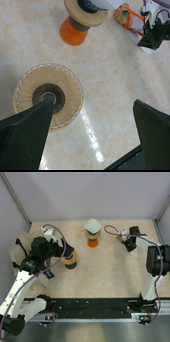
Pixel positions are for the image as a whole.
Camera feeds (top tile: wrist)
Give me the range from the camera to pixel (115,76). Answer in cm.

about 50.7 centimeters

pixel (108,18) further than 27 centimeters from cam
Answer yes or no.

yes

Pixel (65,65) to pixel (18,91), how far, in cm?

about 21.9 centimeters

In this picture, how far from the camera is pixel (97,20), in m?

about 0.348 meters

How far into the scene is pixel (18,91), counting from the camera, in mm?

about 243 millimeters

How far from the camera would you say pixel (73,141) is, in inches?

about 15.8 inches

